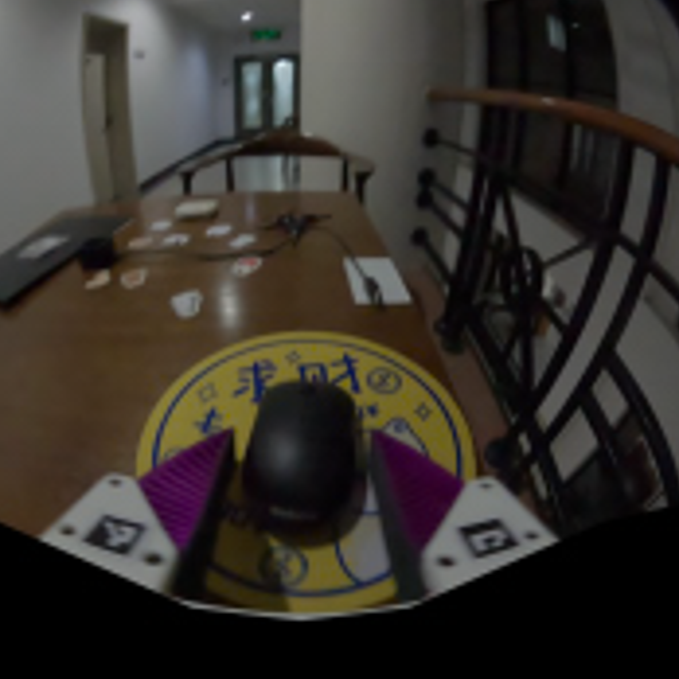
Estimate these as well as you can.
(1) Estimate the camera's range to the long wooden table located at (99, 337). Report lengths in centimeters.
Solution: approx. 38.4cm
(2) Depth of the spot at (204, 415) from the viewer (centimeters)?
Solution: approx. 32.0cm
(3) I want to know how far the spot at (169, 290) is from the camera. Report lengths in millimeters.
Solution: approx. 481mm
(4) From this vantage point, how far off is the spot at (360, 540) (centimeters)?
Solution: approx. 24.1cm
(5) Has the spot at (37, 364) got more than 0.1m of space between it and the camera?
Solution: yes
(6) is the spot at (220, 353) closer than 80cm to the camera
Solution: yes
